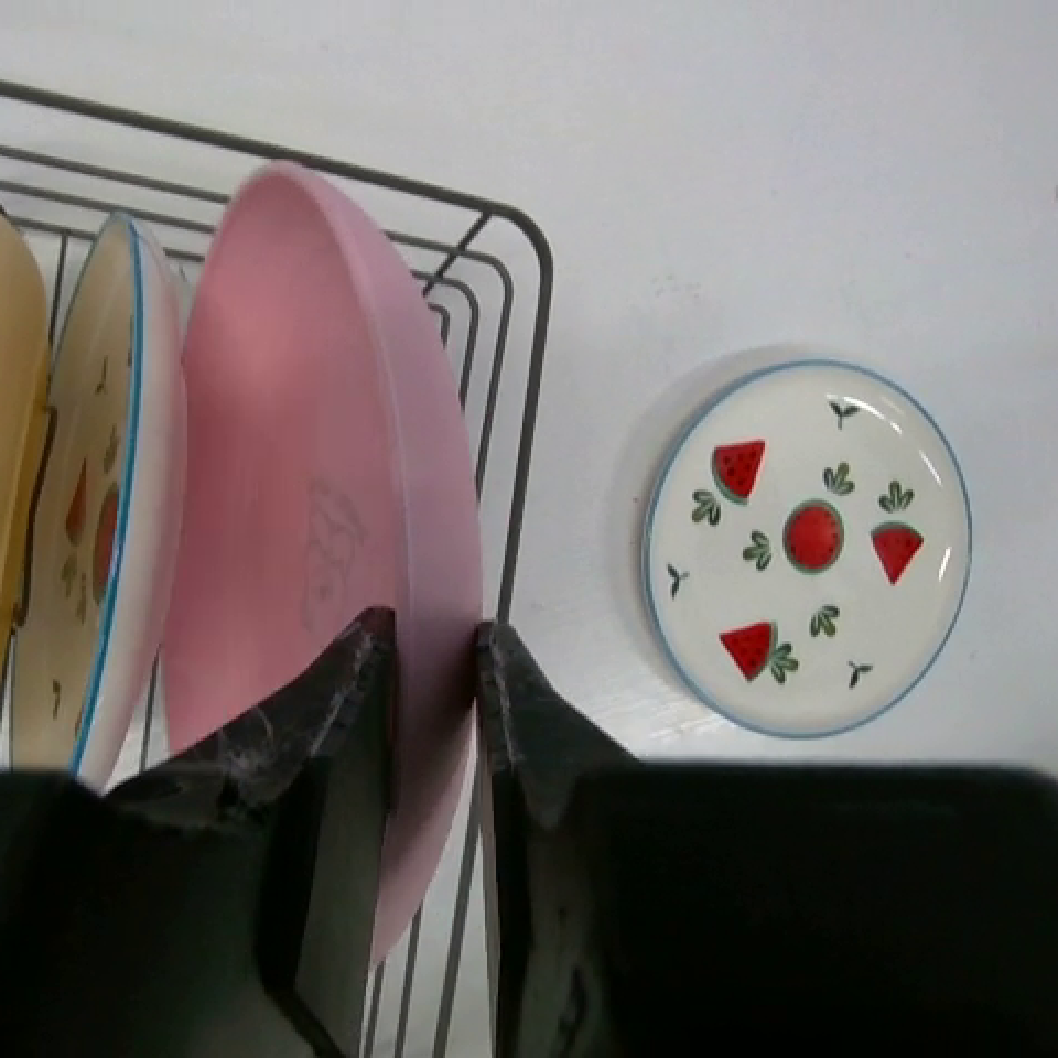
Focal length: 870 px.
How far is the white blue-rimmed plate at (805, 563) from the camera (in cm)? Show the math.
Physical size ~ 20.8 cm
Opposite edges: (807, 360), (807, 735)
Size in the image = 735 - 360 = 375 px
Depth = focal length * physical size / size in the image = 870 * 20.8 / 375 = 48.3 cm
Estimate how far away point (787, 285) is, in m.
0.473
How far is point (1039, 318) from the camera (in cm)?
52.0
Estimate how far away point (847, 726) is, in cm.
49.0
